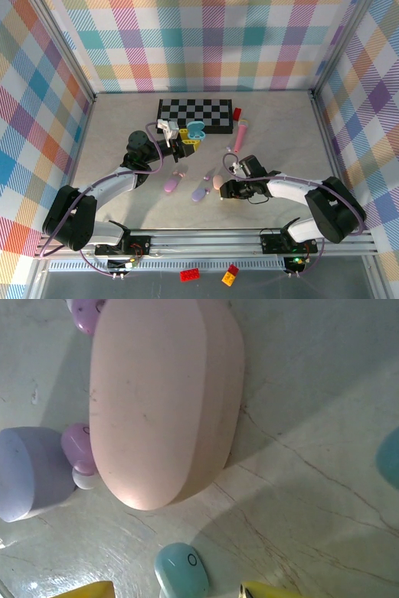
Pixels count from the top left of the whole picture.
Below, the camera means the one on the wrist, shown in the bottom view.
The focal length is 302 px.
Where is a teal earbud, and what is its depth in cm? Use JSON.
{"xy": [182, 574], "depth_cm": 9.8}
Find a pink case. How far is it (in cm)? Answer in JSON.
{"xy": [164, 398], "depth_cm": 6.9}
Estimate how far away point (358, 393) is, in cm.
6.6
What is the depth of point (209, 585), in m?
0.10
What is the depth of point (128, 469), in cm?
8.0
